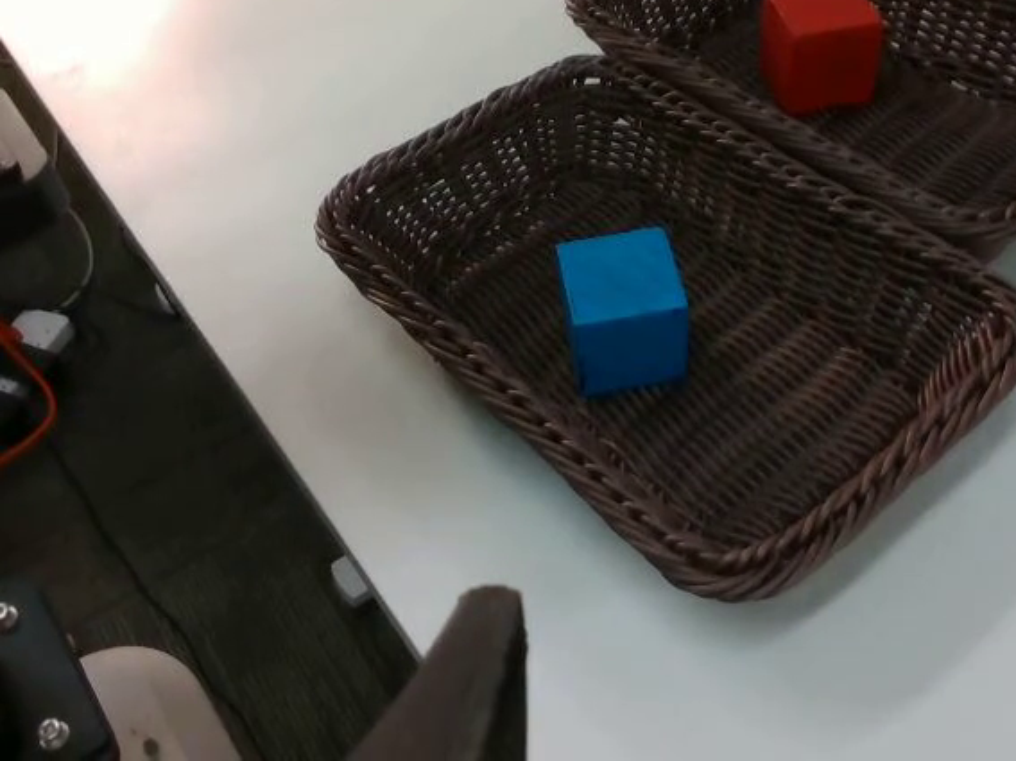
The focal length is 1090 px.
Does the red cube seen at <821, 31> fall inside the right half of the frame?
yes

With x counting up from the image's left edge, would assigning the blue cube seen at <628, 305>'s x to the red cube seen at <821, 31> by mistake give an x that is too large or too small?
too small

